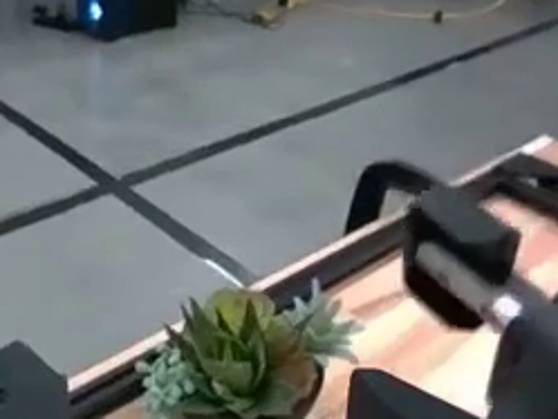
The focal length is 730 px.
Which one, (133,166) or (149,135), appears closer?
(133,166)

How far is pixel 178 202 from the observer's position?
2.318 m

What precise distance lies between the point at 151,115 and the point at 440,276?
2.639 metres

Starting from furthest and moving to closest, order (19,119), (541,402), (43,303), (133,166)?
(19,119) > (133,166) > (43,303) > (541,402)

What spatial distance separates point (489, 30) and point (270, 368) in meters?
3.989

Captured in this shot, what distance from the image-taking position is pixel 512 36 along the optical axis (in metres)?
4.131

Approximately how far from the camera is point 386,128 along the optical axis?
2.988 m

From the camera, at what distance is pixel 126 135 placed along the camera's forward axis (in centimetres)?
266.4

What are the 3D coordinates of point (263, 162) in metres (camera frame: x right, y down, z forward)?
(-0.066, -0.163, 2.627)

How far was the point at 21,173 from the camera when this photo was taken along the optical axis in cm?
235.4

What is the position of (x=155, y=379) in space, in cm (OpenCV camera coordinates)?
(-8.1, 11.2, 46.7)

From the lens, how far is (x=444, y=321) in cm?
30.3

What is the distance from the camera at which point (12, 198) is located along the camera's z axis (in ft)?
7.261

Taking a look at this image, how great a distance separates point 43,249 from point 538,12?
11.415ft

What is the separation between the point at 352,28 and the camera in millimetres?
3969

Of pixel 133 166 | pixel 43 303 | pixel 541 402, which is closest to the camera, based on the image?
pixel 541 402

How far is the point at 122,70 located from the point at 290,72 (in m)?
0.744

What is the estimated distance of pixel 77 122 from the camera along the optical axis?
270.3 cm

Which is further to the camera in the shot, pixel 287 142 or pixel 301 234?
pixel 287 142

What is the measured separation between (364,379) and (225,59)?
337.4 centimetres

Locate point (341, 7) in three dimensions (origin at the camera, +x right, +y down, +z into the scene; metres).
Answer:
(0.317, -1.101, 4.244)

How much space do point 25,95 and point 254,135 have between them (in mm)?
941
